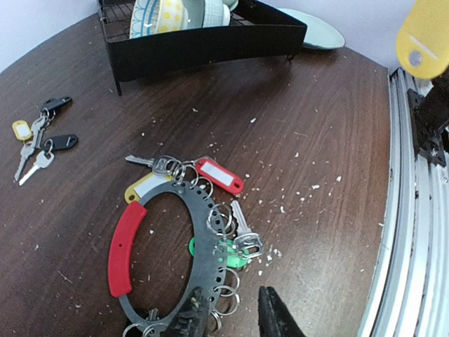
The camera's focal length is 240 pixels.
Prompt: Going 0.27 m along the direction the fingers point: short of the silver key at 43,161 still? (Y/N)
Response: N.

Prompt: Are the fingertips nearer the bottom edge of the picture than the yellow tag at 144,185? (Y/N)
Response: Y.

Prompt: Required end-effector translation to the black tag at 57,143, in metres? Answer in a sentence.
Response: Getting the fingertips onto the black tag at 57,143 requires moving 0.202 m left, 0.028 m up and 0.146 m forward.

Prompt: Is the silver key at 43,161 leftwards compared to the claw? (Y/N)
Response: Y.

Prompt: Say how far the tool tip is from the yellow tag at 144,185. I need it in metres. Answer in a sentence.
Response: Right now, the yellow tag at 144,185 is 0.145 m from the gripper tips.

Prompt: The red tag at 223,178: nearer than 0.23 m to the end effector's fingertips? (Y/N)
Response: Y.

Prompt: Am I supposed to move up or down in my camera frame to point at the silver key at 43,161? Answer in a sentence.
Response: To aim directly at the silver key at 43,161, the end effector must shift, in its own camera frame, up.

